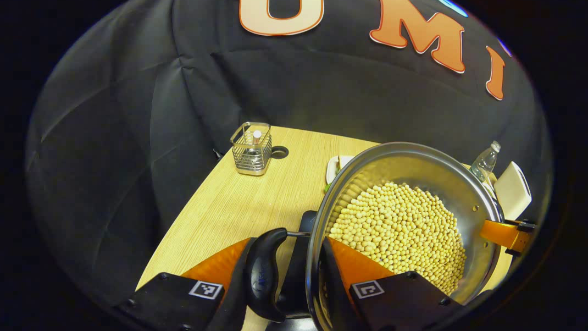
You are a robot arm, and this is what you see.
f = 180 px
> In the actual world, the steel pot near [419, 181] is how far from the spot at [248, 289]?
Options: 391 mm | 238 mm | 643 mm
238 mm
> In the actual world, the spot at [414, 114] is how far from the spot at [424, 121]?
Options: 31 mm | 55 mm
55 mm
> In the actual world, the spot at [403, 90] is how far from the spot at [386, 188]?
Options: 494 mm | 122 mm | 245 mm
494 mm
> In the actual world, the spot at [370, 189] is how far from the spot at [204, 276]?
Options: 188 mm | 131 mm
188 mm
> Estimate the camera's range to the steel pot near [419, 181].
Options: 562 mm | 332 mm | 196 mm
196 mm
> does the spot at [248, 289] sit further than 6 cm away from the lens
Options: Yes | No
Yes
